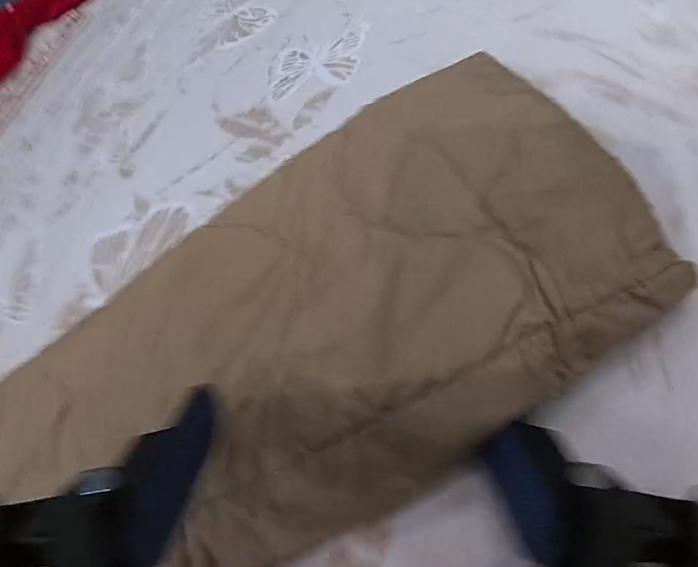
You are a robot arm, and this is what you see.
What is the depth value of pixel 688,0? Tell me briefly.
Estimated at 0.126 m.
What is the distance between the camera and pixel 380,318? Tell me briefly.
Depth: 0.117 m.
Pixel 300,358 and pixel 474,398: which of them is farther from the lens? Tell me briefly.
Pixel 300,358 is the farther one.
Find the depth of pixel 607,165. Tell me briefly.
0.101 m from the camera.
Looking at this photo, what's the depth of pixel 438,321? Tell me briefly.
Pixel 438,321 sits about 0.109 m away.
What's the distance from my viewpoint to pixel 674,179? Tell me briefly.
I'd estimate 0.106 m.
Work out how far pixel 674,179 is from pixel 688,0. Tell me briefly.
Somewhere around 0.106 m.
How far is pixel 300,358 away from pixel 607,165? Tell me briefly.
About 0.097 m apart.
